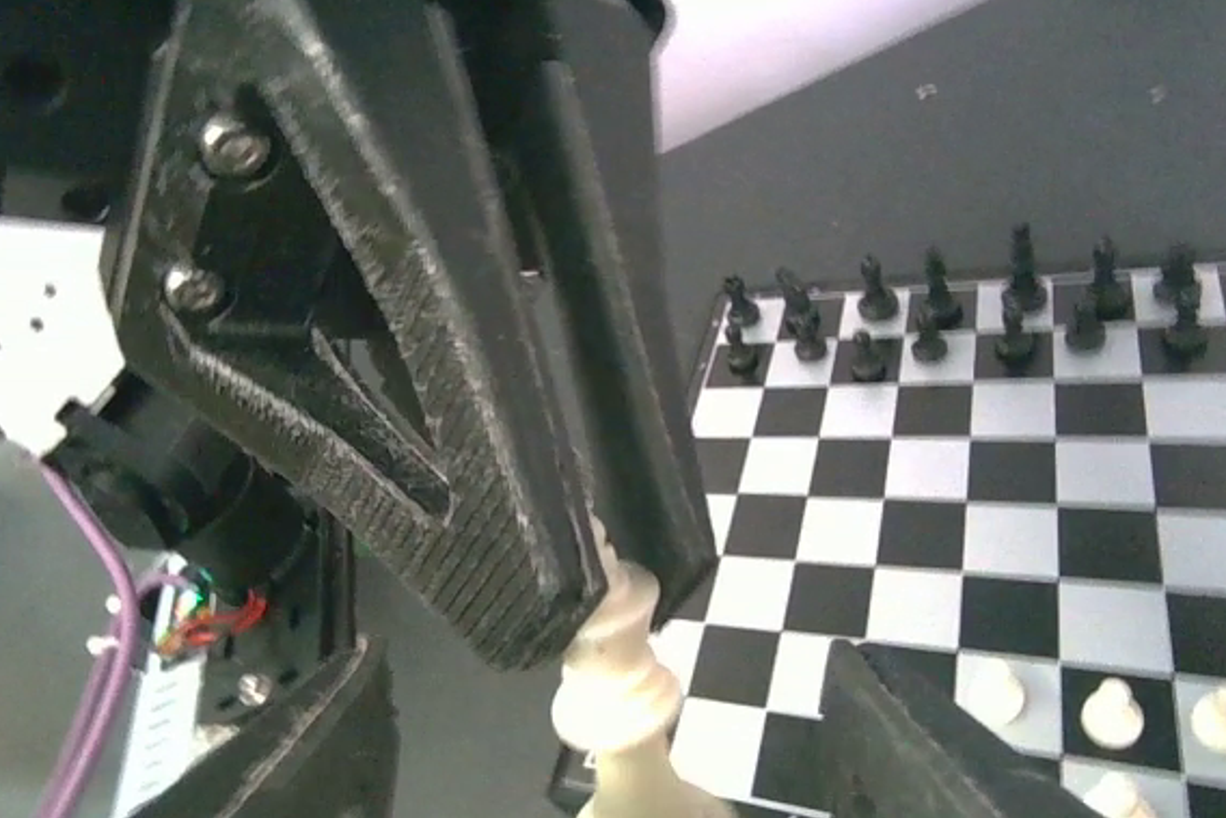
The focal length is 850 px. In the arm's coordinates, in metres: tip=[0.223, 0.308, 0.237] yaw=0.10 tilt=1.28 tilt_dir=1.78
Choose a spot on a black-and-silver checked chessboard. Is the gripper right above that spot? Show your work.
Black-and-silver checked chessboard: at (1071, 519)
Where the gripper would land: (609, 691)
Error right in the image: about 0.109 m
Error up in the image: about 0.151 m
Image right, in the arm's axes = (cos(yaw), sin(yaw)) = (cos(0.10), sin(0.10)) = (0.995, 0.100)
Image up, in the arm's axes = (-sin(yaw), cos(yaw)) = (-0.100, 0.995)
Move = error right * image right + error up * image up = 0.109 * (0.995, 0.100) + 0.151 * (-0.100, 0.995) = (0.093, 0.161) m
Target = tip + move = (0.223, 0.308) + (0.093, 0.161) = (0.316, 0.469) m
Distance to move = sqrt(0.093^2 + 0.161^2) = 0.186 m
Lined up (within 0.02 m)? 0.186 >= 0.02, so no
